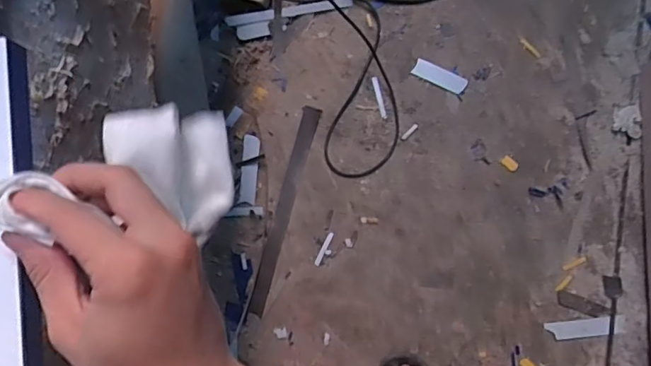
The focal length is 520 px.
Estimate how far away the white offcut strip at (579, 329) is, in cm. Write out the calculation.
Opposite edges: (544, 329), (624, 320)
True size ≈ 15.9 cm
Size in pixels = √((624 − 544)² + (329 − 320)²) = 81 px
Depth = focal length × true size ÷ size in pixels = 520 × 15.9 ÷ 81 = 102.1 cm
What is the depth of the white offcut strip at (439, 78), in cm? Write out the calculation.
Opposite edges: (414, 65), (465, 89)
True size ≈ 11.6 cm
Size in pixels = √((465 − 414)² + (89 − 65)²) = 56 px
Depth = focal length × true size ÷ size in pixels = 520 × 11.6 ÷ 56 = 107.7 cm
